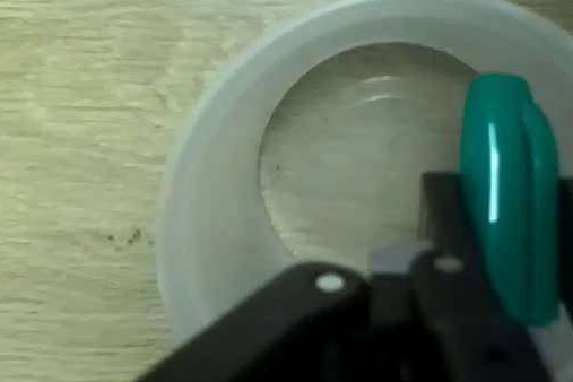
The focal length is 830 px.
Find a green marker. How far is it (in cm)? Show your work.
Pixel: (500, 141)
Opposite edges: (466, 199), (557, 199)
Size in the image = 557 − 466 = 91 px
Actual size ≈ 1.8 cm
Distance from the camera = focal length × actual size ÷ size in the image = 830 × 1.8 ÷ 91 = 16.4 cm
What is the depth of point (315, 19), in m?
0.203
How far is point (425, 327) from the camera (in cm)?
11.1
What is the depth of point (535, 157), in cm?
15.9
